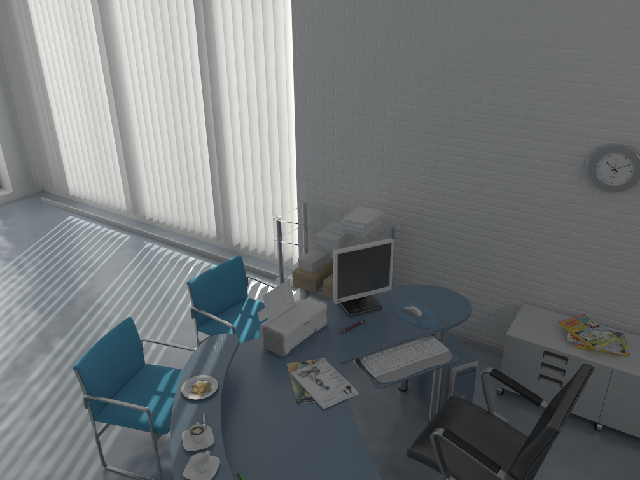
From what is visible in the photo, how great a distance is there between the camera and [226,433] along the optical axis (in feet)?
7.99

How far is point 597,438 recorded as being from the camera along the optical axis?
11.1 ft

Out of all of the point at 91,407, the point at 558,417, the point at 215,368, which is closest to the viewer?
the point at 558,417

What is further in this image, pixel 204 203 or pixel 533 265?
pixel 204 203

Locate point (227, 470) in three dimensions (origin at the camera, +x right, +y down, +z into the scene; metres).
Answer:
(-0.34, 0.85, 2.08)

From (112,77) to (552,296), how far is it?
4394mm

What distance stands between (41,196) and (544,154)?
605 cm

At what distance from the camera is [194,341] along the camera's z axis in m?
4.30

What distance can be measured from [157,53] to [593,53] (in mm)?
3535

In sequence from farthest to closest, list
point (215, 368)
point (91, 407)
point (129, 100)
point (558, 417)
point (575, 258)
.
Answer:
point (129, 100), point (575, 258), point (91, 407), point (215, 368), point (558, 417)

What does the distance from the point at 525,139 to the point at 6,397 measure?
3762 millimetres

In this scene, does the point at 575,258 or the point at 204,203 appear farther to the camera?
the point at 204,203

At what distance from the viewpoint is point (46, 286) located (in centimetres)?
507

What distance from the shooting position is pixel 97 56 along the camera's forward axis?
5.49m

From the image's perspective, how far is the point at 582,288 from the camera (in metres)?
3.64

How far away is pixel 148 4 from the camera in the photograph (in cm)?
490

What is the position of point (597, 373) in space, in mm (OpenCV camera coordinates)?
(1626, 782, 3306)

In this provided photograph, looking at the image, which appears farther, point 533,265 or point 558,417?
point 533,265

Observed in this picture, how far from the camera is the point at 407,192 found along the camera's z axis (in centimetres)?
408

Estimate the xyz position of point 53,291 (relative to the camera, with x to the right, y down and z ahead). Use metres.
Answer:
(-2.36, 0.45, 4.99)

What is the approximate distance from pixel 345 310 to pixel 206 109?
8.38 feet

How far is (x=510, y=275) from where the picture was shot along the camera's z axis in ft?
12.7

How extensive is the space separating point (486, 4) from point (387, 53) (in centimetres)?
71
